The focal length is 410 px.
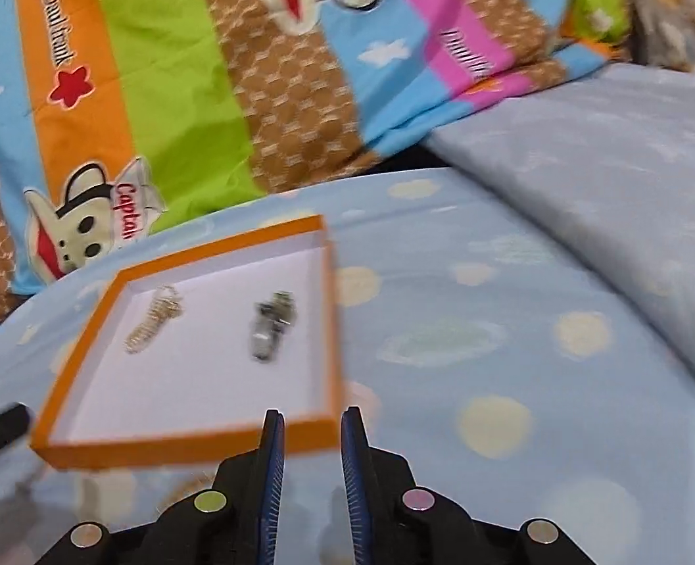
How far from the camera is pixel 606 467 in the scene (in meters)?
0.15

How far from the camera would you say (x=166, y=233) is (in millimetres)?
443

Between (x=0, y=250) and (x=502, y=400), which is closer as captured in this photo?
(x=502, y=400)

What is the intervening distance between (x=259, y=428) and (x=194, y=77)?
0.47 meters

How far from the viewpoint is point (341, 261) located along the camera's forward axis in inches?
13.10

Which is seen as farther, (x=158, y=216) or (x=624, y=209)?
(x=158, y=216)

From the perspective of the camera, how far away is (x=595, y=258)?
0.25m

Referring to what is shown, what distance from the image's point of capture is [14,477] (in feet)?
0.67

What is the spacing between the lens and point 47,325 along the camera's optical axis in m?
0.35

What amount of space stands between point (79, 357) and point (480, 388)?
29.0cm

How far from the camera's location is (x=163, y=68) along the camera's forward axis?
45.7 centimetres

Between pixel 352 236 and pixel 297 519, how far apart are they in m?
0.25

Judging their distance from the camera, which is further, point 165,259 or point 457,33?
point 457,33

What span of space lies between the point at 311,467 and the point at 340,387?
0.05m

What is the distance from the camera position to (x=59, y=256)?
446 millimetres

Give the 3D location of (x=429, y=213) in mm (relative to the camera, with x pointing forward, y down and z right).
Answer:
(368, -64, 76)

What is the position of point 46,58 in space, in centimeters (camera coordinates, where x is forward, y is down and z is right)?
(40.3, -34.2, -41.9)

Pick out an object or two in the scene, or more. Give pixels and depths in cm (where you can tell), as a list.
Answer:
- striped cartoon-monkey blanket [177,46]: 45.6 cm
- gold charm [152,321]: 30.9 cm
- pale blue folded quilt [638,196]: 26.0 cm
- silver metal bracelet [267,321]
